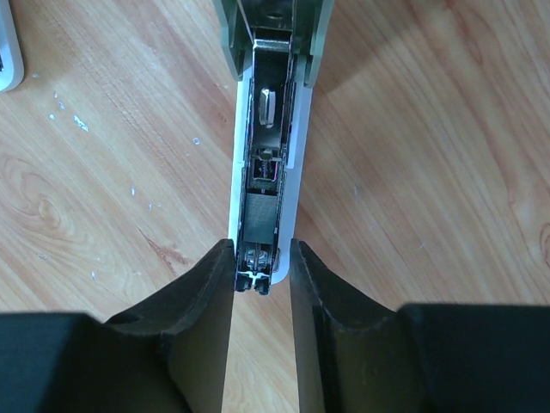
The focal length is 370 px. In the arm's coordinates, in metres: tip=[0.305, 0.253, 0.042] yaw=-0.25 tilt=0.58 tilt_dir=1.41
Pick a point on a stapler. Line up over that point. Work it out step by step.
Stapler: pixel (271, 29)
Going straight down, the gripper lands at: (247, 247)
Error right in the image ≈ 0.011 m
Error up in the image ≈ 0.079 m
Image right, in the arm's axes = (cos(yaw), sin(yaw)) = (cos(-0.25), sin(-0.25)) = (0.969, -0.247)
Image up, in the arm's axes = (-sin(yaw), cos(yaw)) = (0.247, 0.969)
Move = error right · image right + error up · image up = 0.011 · (0.969, -0.247) + 0.079 · (0.247, 0.969) = (0.030, 0.074) m
Target = tip + move = (0.305, 0.253) + (0.030, 0.074) = (0.335, 0.327) m
Distance to move = √(0.030² + 0.074²) = 0.080 m
Lined up before the move (within 0.02 m)? 0.080 ≥ 0.02, so no
